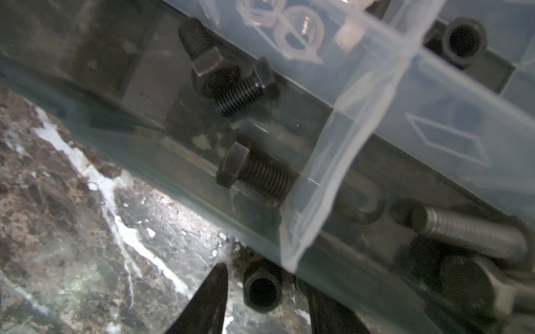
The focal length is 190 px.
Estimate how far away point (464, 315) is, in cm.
9.0
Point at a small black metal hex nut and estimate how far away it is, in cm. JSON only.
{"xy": [262, 290], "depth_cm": 10.2}
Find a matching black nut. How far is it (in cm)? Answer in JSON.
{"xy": [463, 37], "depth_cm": 9.1}
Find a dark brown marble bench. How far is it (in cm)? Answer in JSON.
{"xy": [72, 231], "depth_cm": 11.0}
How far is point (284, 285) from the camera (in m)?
0.108
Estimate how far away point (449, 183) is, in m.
0.103
